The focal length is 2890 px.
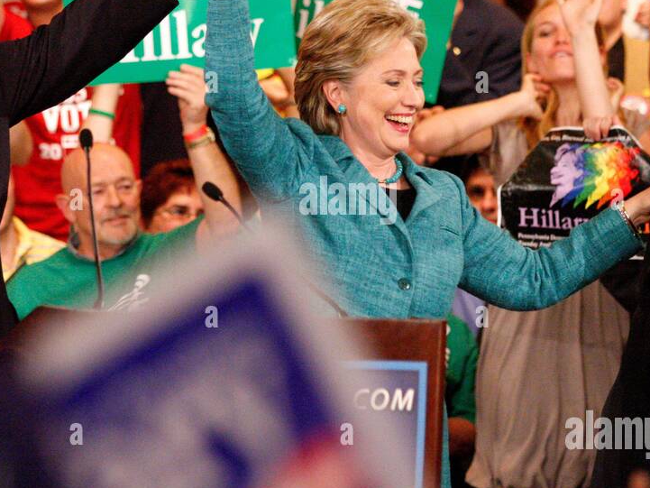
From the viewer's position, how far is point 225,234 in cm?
835

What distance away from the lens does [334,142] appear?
5.79m

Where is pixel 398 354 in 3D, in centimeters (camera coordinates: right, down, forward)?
(12, 18, 467)

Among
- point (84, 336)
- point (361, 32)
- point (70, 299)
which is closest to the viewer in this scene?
point (84, 336)

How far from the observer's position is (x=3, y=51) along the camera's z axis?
6084 millimetres

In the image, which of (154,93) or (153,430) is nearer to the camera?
(153,430)

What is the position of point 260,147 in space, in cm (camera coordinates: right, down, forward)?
(-12, -18, 545)

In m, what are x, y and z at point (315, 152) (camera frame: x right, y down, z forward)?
(-0.02, -0.18, 5.71)

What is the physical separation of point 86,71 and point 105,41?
3.7 inches

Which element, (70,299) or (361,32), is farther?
(70,299)

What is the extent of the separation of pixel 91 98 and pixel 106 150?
0.79 meters

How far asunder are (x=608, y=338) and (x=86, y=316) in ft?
13.7

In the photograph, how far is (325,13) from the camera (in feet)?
19.1

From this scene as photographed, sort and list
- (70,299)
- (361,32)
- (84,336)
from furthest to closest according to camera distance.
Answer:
(70,299)
(361,32)
(84,336)

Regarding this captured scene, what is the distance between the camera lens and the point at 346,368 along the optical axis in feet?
15.3

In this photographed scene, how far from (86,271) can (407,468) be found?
407cm

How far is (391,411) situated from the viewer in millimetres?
4648

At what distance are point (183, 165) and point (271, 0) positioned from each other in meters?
0.89

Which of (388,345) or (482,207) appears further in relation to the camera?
(482,207)

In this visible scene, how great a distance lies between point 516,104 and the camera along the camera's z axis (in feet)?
29.8

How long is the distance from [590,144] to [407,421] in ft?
12.3

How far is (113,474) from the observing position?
15.1 ft

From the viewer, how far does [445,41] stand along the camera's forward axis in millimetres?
8864
